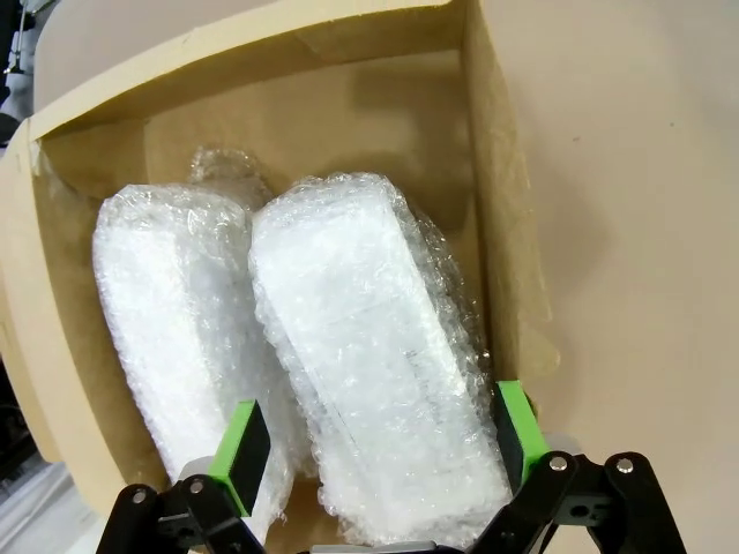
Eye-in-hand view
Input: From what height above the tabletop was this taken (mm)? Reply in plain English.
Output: The camera is at 201 millimeters.
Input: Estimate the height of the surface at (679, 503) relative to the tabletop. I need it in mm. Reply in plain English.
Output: Its height is 0 millimeters.
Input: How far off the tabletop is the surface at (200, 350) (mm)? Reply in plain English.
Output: Its height is 80 millimeters.
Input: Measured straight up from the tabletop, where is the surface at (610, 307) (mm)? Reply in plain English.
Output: Its height is 0 millimeters.
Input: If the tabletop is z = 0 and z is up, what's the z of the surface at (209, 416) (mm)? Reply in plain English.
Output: It's 81 millimeters up.
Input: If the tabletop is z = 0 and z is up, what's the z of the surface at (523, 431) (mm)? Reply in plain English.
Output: It's 102 millimeters up.
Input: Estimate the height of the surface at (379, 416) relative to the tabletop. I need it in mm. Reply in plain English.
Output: Its height is 84 millimeters.
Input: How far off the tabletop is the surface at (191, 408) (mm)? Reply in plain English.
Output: Its height is 82 millimeters.
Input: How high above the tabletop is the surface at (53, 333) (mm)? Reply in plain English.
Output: Its height is 87 millimeters.
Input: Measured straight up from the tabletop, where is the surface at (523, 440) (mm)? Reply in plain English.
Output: It's 106 millimeters up.
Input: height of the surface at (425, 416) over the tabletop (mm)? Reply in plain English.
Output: Its height is 81 millimeters.
